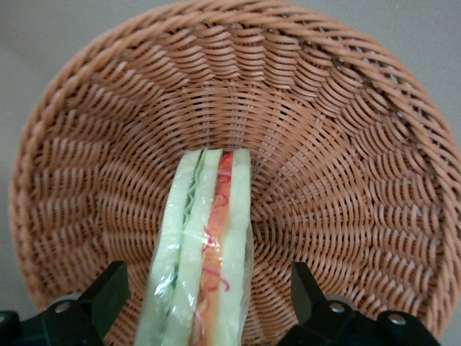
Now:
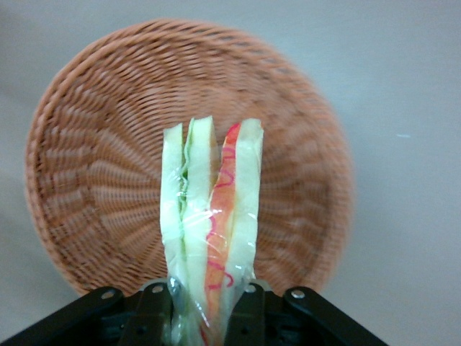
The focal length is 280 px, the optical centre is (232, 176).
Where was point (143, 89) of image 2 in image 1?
[202, 86]
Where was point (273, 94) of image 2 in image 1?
[380, 134]
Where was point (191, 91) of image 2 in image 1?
[266, 103]
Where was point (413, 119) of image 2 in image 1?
out of view
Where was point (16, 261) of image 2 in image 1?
out of view
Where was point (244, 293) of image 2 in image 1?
on the gripper
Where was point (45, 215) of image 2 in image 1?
[31, 224]
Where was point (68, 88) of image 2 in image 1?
[108, 62]
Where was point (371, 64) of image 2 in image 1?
out of view
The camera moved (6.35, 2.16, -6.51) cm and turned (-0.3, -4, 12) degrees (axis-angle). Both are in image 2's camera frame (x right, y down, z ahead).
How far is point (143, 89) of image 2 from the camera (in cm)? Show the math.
Same point in image 1: (202, 86)
Lens distortion: small
Corrected for the turn = (202, 86) rotated by (0.3, 4, -12) degrees = (203, 91)
Parallax in x = 203 - 143 = 60 px
Pixels from centre = 203 - 232 = -29 px
Depth = (focal length · move right - pixels from centre · move ahead) / parallax = (280 · 6.35 - (-29) · (-6.51)) / 60 = (1778 - 188.79) / 60 = 1589.21 / 60 = 26.5 cm
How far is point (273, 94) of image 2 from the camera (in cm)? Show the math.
Same point in image 1: (380, 134)
Lens distortion: small
Corrected for the turn = (380, 134) rotated by (0.3, 4, -12) degrees = (393, 98)
Parallax in x = 393 - 273 = 120 px
Pixels from centre = 393 - 232 = 161 px
Depth = (focal length · move right - pixels from centre · move ahead) / parallax = (280 · 6.35 - 161 · (-6.51)) / 120 = (1778 - (-1048.11)) / 120 = 2826.11 / 120 = 23.6 cm
